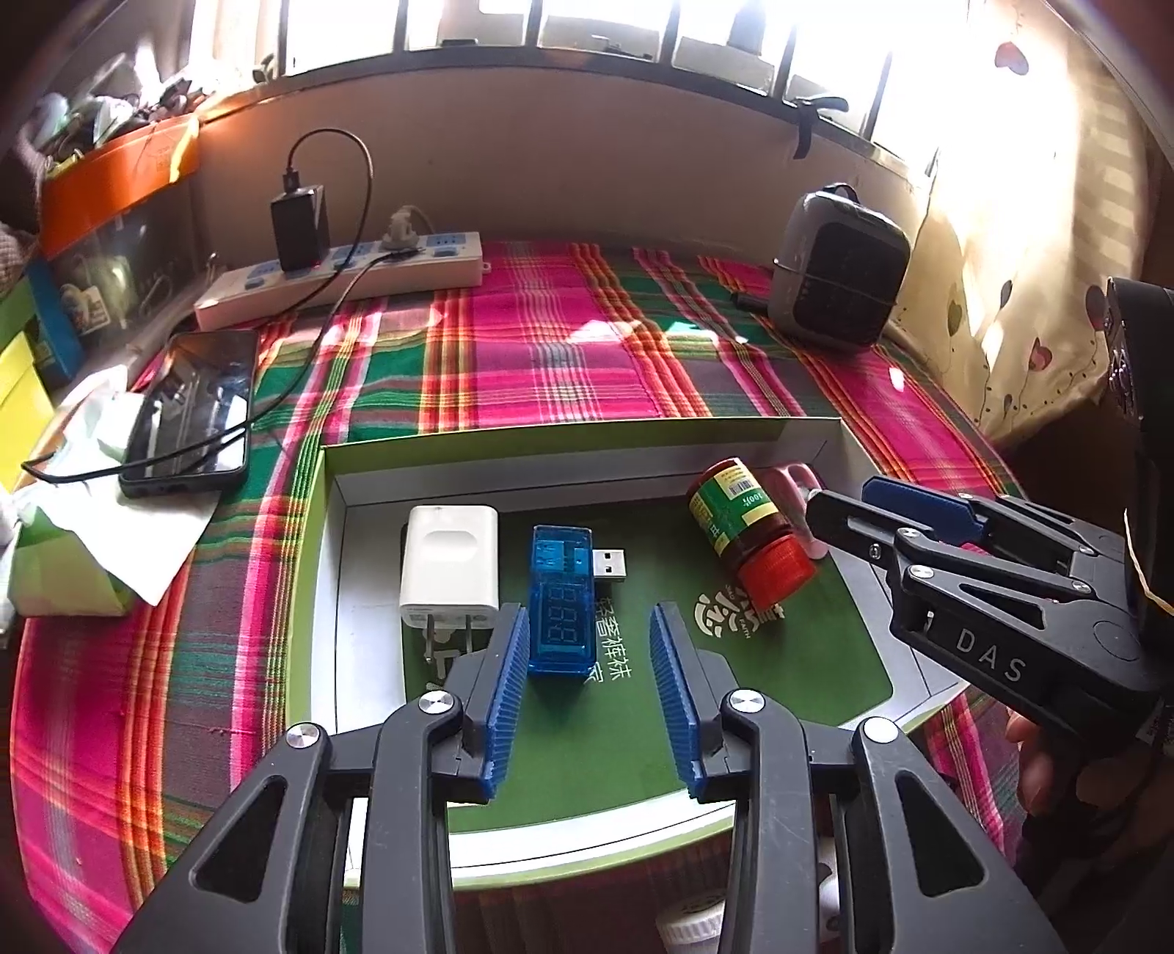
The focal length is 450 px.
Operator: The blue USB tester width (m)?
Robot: Roughly 0.022 metres
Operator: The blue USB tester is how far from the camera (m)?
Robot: Roughly 0.146 metres
